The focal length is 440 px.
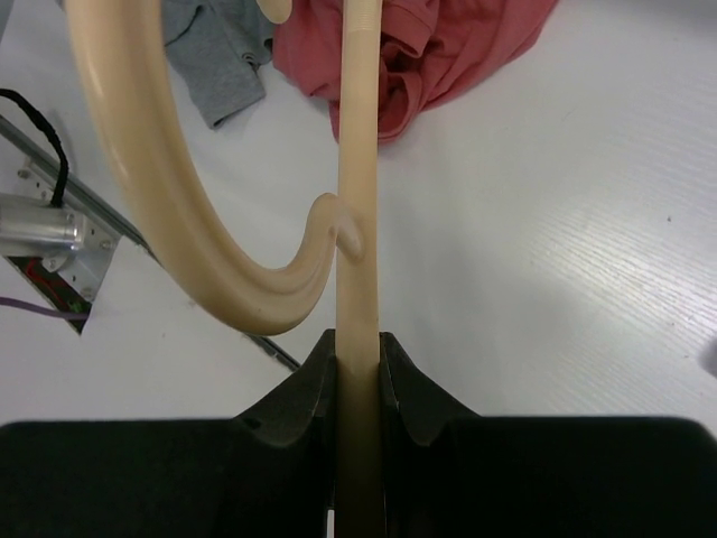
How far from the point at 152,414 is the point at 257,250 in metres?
0.206

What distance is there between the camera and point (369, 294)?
0.120 m

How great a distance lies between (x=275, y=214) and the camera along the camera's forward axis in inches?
15.61

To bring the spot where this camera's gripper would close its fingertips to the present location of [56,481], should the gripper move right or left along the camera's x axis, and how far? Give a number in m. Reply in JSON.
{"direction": "left", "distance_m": 0.019}

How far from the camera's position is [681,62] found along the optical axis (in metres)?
0.273

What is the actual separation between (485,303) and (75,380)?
464mm

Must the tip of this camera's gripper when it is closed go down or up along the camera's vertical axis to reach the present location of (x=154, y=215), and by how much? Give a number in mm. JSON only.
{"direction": "up", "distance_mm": 28}

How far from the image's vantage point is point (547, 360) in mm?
300

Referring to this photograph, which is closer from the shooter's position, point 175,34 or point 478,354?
point 478,354

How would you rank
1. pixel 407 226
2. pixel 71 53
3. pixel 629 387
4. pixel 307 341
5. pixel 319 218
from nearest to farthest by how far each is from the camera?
1. pixel 319 218
2. pixel 629 387
3. pixel 407 226
4. pixel 307 341
5. pixel 71 53

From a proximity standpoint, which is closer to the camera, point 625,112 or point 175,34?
point 625,112

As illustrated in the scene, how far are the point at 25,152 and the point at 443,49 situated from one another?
54.2cm

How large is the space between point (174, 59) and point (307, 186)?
0.680 feet

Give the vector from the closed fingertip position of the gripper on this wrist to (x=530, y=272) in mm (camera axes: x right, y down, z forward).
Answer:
(117, -23, 158)

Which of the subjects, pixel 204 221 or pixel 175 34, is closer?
pixel 204 221

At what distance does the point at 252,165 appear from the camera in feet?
1.338

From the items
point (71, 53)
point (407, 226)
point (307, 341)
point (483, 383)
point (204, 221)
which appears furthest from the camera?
point (71, 53)

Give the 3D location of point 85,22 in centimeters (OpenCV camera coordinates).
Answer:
(-2.8, -2.5, 4.3)

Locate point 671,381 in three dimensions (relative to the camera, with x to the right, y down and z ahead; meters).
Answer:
(0.189, 0.066, 0.270)

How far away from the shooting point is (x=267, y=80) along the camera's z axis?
40.3 cm

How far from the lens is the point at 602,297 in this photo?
28.7cm

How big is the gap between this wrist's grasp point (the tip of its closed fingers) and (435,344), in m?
0.194

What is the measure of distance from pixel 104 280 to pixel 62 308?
0.252ft

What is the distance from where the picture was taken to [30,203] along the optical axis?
46.8cm

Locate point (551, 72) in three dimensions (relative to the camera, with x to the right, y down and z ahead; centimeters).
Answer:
(12.9, -14.1, 30.4)

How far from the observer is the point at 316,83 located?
0.335 m
